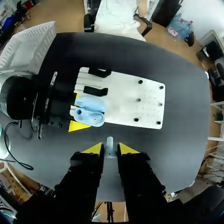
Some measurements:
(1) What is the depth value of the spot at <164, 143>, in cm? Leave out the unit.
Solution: 30.5
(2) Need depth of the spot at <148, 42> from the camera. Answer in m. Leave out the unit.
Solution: 1.134
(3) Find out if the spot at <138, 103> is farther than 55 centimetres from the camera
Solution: no
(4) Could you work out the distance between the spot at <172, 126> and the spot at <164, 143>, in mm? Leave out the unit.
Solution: 71
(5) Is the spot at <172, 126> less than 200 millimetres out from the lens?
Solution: no
